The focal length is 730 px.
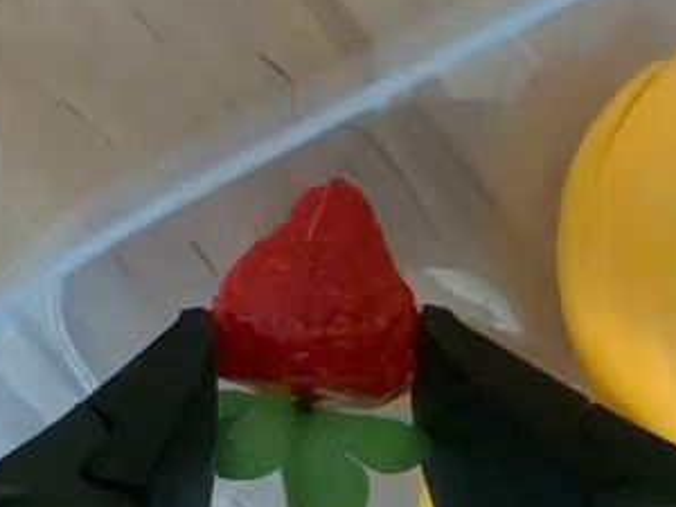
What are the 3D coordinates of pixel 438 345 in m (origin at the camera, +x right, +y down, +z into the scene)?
(0.012, 0.012, 0.096)

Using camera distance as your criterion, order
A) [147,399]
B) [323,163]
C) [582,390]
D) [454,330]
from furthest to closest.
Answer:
[582,390] > [323,163] > [454,330] > [147,399]

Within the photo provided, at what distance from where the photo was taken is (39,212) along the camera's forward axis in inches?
4.78

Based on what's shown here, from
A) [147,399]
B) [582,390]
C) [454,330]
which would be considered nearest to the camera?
[147,399]

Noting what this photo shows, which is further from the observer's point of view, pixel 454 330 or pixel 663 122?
pixel 663 122

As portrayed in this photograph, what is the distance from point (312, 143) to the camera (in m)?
0.13

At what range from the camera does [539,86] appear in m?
0.13

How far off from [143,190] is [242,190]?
0.02 meters

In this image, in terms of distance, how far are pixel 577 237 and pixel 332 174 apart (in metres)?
0.05

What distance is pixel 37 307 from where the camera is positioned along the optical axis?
0.13 metres

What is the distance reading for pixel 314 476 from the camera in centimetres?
10.0

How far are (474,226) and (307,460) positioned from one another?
5.9 cm

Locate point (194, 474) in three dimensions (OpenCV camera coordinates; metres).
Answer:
(-0.016, 0.025, 0.081)

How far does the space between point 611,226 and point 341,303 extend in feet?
0.20

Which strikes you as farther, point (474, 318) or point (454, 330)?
point (474, 318)

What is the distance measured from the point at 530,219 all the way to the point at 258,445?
0.07 meters

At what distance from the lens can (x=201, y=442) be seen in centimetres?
8.5

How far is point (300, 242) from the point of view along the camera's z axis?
101 millimetres

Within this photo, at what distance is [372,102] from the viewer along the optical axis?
0.13m

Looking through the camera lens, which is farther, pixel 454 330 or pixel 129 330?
pixel 129 330

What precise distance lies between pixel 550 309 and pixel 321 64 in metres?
0.07

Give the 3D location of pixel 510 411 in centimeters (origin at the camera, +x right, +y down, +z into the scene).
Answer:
(1.7, 1.6, 7.7)

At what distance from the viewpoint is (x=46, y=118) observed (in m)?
0.12
